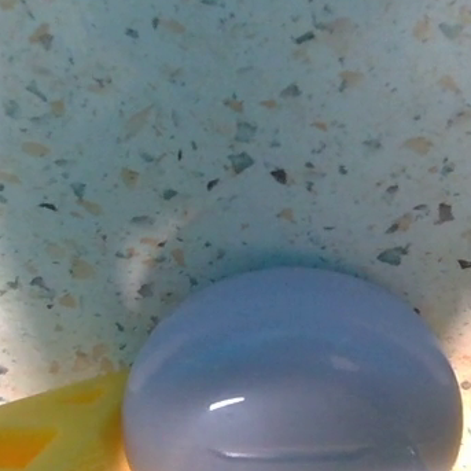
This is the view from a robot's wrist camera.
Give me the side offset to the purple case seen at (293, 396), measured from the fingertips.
0.3cm left.
